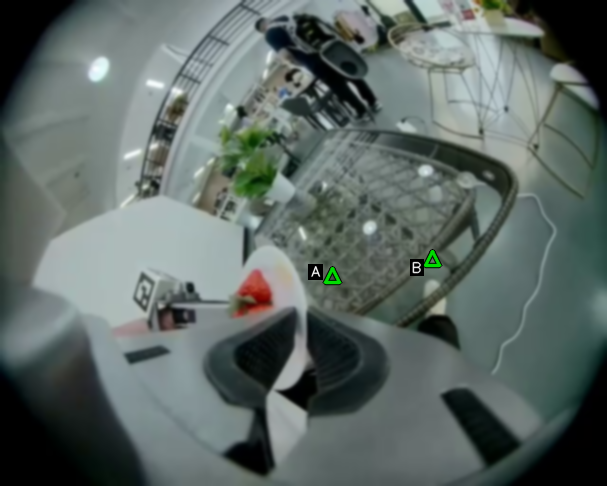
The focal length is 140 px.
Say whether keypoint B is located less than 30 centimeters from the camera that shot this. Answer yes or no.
Yes

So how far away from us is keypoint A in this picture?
About 29.2 centimeters

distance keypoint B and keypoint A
About 18.5 centimeters

